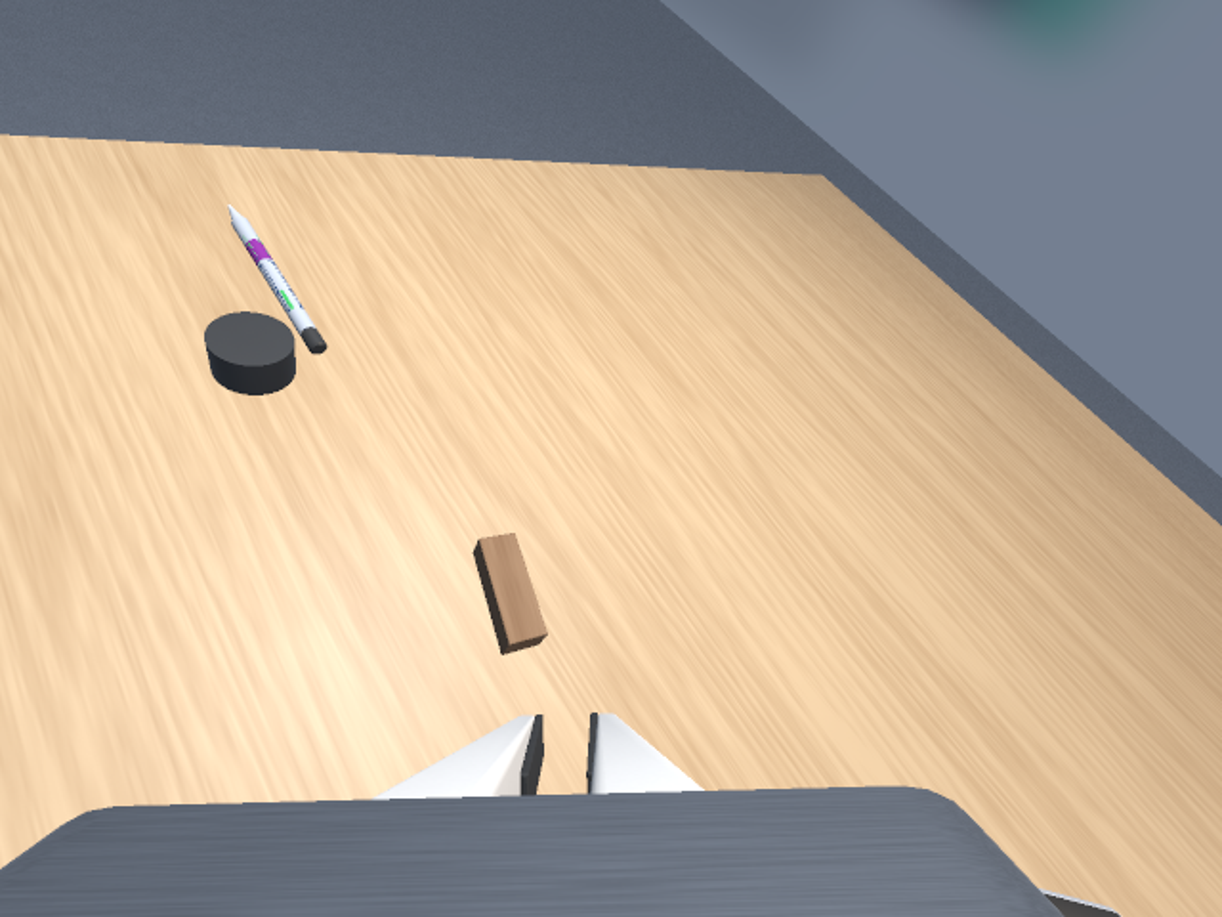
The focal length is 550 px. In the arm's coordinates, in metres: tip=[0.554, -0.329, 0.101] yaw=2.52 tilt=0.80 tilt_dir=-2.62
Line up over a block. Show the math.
Block: pixel (508, 593)
Going straight down, the gripper lands at: (455, 809)
Offset right in the picture: about 0.009 m
Offset up in the picture: about 0.079 m
Picture right, in the arm's axes = (cos(yaw), sin(yaw)) = (cos(2.52), sin(2.52)) = (-0.813, 0.582)
Picture up, in the arm's axes = (-sin(yaw), cos(yaw)) = (-0.582, -0.813)
Move = offset right * picture right + offset up * picture up = 0.009 * (-0.813, 0.582) + 0.079 * (-0.582, -0.813) = (-0.053, -0.059) m
Target = tip + move = (0.554, -0.329) + (-0.053, -0.059) = (0.501, -0.388) m
Distance to move = sqrt((-0.053)^2 + (-0.059)^2) = 0.079 m
Lined up before the move (within 0.02 m)? 0.079 >= 0.02, so no
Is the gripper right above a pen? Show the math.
Pen: pixel (277, 283)
Going straight down, the gripper lands at: (455, 809)
Offset right in the picture: about -0.133 m
Offset up in the picture: about 0.241 m
Picture right, in the arm's axes = (cos(yaw), sin(yaw)) = (cos(2.52), sin(2.52)) = (-0.813, 0.582)
Picture up, in the arm's axes = (-sin(yaw), cos(yaw)) = (-0.582, -0.813)
Move = offset right * picture right + offset up * picture up = -0.133 * (-0.813, 0.582) + 0.241 * (-0.582, -0.813) = (-0.032, -0.273) m
Target = tip + move = (0.554, -0.329) + (-0.032, -0.273) = (0.522, -0.602) m
Distance to move = sqrt((-0.032)^2 + (-0.273)^2) = 0.275 m
Lined up (within 0.02 m)? 0.275 >= 0.02, so no
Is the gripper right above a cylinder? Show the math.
Cylinder: pixel (251, 352)
Going straight down, the gripper lands at: (455, 809)
Offset right in the picture: about -0.124 m
Offset up in the picture: about 0.176 m
Picture right, in the arm's axes = (cos(yaw), sin(yaw)) = (cos(2.52), sin(2.52)) = (-0.813, 0.582)
Picture up, in the arm's axes = (-sin(yaw), cos(yaw)) = (-0.582, -0.813)
Move = offset right * picture right + offset up * picture up = -0.124 * (-0.813, 0.582) + 0.176 * (-0.582, -0.813) = (-0.002, -0.215) m
Target = tip + move = (0.554, -0.329) + (-0.002, -0.215) = (0.552, -0.544) m
Distance to move = sqrt((-0.002)^2 + (-0.215)^2) = 0.215 m
Lined up (within 0.02 m)? 0.215 >= 0.02, so no
